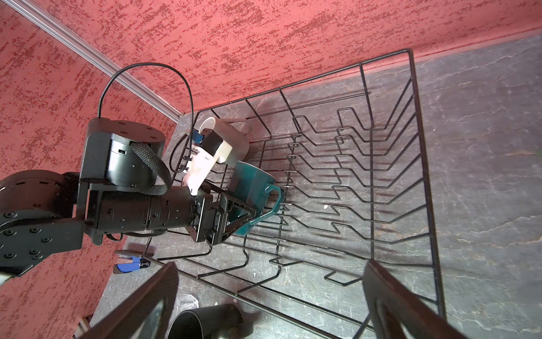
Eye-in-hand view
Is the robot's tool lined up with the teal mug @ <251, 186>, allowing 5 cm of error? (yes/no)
No

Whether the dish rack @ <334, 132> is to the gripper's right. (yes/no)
Yes

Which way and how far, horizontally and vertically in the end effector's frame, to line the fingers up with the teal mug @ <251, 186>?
Left 2.5 cm, then down 9.4 cm

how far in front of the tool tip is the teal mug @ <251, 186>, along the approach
21.9 cm

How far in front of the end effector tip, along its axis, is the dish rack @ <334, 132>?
32.0 cm

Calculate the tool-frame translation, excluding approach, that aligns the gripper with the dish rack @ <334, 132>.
Right 14.3 cm, then down 3.5 cm

